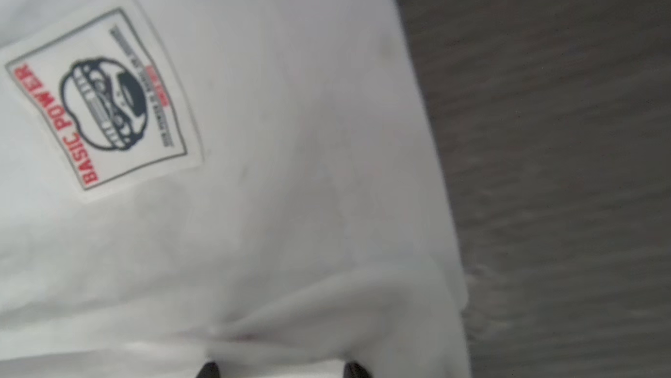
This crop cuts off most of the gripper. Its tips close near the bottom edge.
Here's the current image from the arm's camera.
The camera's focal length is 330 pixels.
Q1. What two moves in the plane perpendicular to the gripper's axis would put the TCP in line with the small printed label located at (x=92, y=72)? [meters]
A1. left 0.040 m / up 0.077 m

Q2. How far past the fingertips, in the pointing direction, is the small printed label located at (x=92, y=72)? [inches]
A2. 0.4 in

